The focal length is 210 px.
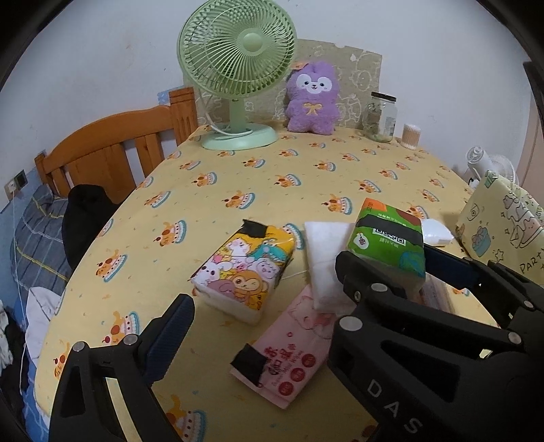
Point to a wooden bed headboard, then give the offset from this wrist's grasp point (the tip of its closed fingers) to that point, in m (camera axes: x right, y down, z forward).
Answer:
[108,149], offset (-0.602, -0.358, 0.403)

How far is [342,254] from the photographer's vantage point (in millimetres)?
115

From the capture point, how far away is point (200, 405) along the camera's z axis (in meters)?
0.09

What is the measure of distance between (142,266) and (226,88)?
302mm

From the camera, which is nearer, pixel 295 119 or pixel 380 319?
pixel 380 319

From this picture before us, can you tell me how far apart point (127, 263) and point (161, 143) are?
1.896 feet

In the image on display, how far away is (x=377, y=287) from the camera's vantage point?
78 mm

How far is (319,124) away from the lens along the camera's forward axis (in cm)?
46.4

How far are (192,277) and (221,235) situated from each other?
2.84 inches

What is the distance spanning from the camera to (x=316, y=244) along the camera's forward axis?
0.523 ft

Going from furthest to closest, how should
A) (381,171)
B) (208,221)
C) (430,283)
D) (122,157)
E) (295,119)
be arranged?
(122,157) > (295,119) > (381,171) > (208,221) > (430,283)

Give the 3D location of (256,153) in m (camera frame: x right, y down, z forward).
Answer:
(-0.033, -0.156, 0.367)

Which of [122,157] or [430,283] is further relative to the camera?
[122,157]

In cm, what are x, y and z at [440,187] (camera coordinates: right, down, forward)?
(32.0, -9.7, 30.2)

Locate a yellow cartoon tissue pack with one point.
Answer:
[243,272]

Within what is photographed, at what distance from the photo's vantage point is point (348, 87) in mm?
483

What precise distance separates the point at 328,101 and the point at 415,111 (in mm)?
368

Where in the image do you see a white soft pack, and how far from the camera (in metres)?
[323,262], 0.145 metres

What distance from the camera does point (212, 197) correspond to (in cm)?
25.2

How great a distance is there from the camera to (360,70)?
43.8 cm

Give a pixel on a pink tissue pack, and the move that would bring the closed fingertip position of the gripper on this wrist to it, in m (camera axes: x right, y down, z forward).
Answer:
[289,347], offset (0.009, 0.031, -0.017)
